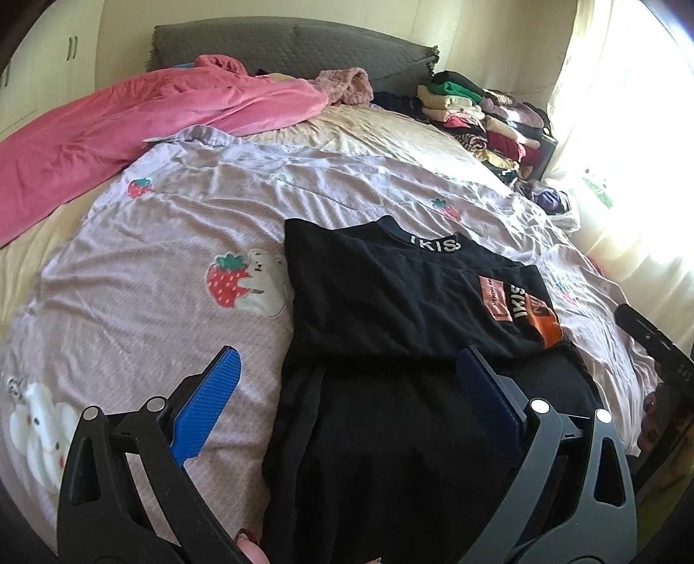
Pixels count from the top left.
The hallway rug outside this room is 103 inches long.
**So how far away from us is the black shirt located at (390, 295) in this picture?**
254 millimetres

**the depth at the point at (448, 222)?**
449 millimetres

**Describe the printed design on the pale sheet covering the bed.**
It is printed with red strawberries and white cartoon animals.

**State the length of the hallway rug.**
The hallway rug is 103 inches long.

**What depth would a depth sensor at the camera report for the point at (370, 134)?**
873 millimetres

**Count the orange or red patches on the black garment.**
Two patches

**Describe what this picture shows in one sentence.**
Black clothing is laid out on a bed in front of a gripper, with a pink blanket, a grey headboard and a pile of folded clothes in the background.

